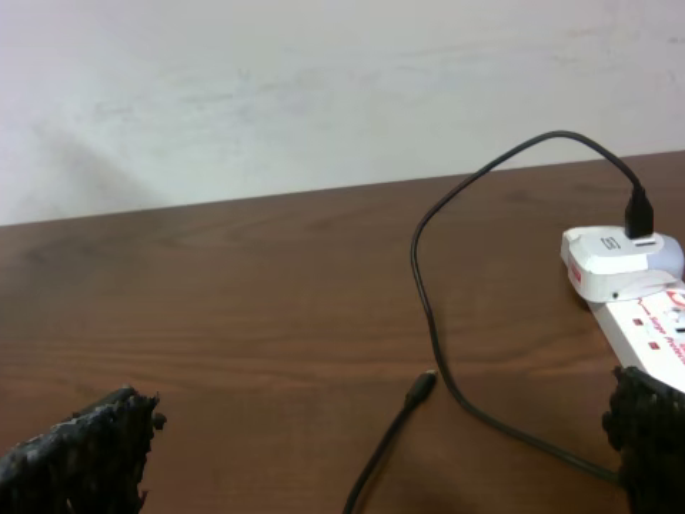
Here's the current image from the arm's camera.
Between the white adapter at column 622, row 257 and the charger at column 415, row 264, the one that lies farther from the camera is the charger.
As far as I can tell, the surface at column 110, row 147 is 63.3 centimeters from the camera.
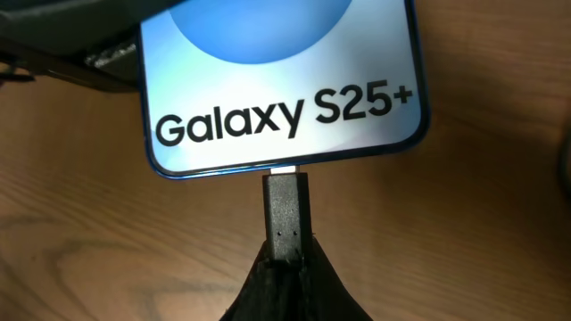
Between the charger plug at column 285, row 209 and the surface at column 548, row 113, the one that lies farther from the camera is the surface at column 548, row 113.
As far as I can tell, the surface at column 186, row 22 is 8.0 centimeters from the camera.
